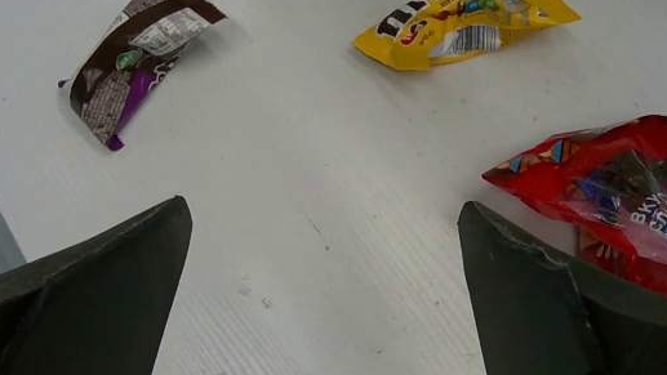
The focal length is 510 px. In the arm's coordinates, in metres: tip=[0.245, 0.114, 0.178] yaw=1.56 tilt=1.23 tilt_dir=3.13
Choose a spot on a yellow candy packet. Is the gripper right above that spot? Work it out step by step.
Yellow candy packet: at (461, 21)
Going straight down, the gripper lands at: (335, 276)
Error right in the picture ≈ 0.081 m
Error up in the picture ≈ 0.161 m
Picture right, in the arm's axes = (cos(yaw), sin(yaw)) = (cos(1.56), sin(1.56)) = (0.011, 1.000)
Picture up, in the arm's axes = (-sin(yaw), cos(yaw)) = (-1.000, 0.011)
Move = error right · picture right + error up · picture up = 0.081 · (0.011, 1.000) + 0.161 · (-1.000, 0.011) = (-0.160, 0.083) m
New position = tip + move = (0.245, 0.114) + (-0.160, 0.083) = (0.085, 0.197) m
Distance to move = √((-0.160)² + 0.083²) = 0.180 m
Lined up (within 0.02 m)? 0.180 ≥ 0.02, so no
